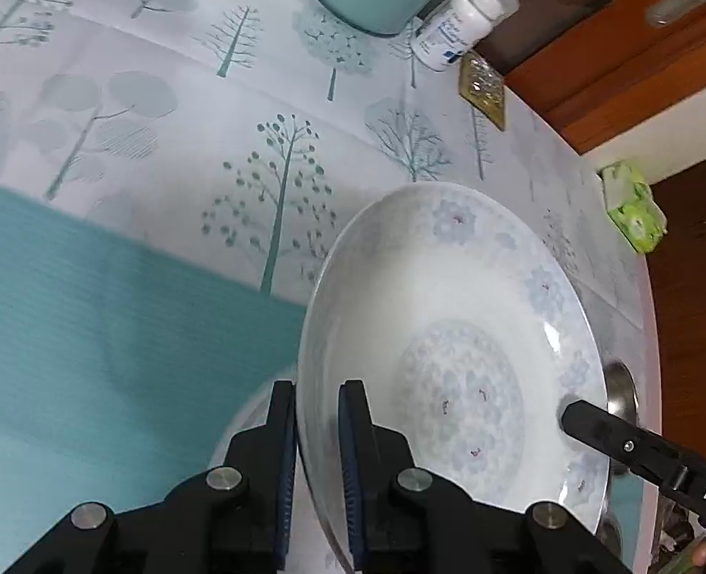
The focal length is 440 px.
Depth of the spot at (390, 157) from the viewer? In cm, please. Close to 32.5 cm.
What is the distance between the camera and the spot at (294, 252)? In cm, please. I'd estimate 25.1 cm.
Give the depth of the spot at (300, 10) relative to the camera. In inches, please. Close to 12.8 in.
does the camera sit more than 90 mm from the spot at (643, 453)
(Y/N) Y
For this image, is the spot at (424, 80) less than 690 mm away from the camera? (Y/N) Y
